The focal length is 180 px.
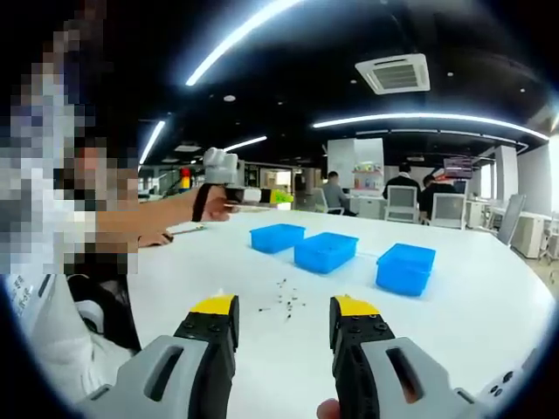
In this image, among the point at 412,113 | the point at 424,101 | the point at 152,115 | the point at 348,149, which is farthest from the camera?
the point at 348,149

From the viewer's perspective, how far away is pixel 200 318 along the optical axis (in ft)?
0.24

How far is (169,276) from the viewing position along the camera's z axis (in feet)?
1.22

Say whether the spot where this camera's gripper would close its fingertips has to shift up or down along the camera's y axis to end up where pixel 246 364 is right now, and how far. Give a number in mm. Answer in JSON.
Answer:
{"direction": "down", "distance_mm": 134}

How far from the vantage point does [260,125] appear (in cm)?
425.0

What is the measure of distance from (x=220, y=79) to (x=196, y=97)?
2.461ft

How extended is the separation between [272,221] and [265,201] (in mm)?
697

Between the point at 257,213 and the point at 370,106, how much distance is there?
3128mm

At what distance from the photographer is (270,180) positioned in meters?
4.74

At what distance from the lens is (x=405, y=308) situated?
245 millimetres

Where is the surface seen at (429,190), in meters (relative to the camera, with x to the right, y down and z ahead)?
(1.736, -0.244, 1.694)

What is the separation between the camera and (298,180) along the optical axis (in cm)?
465.6

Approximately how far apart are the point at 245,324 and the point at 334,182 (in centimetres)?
305.8

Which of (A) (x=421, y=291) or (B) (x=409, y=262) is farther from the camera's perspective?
(B) (x=409, y=262)

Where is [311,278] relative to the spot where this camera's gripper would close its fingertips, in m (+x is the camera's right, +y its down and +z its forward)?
(0.051, 0.100, 0.271)

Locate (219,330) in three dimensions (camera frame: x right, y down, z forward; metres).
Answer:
(-0.029, 0.054, 0.067)

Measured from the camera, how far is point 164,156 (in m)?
4.62

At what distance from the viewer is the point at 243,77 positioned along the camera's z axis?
225.9 cm

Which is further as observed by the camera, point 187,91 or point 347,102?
point 347,102

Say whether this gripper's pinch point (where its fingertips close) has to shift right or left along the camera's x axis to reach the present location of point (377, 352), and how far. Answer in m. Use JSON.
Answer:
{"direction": "right", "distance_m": 0.025}

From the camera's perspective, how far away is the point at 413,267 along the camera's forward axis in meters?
0.40

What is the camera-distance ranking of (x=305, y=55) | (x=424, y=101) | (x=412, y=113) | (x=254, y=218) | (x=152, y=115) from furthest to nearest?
1. (x=152, y=115)
2. (x=412, y=113)
3. (x=424, y=101)
4. (x=305, y=55)
5. (x=254, y=218)

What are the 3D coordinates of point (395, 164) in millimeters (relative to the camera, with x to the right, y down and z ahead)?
(3275, -1374, 4606)

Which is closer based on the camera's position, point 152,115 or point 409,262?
point 409,262

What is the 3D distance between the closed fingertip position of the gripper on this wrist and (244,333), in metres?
0.17

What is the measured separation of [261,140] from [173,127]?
7.824ft

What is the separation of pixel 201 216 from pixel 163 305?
20.1 centimetres
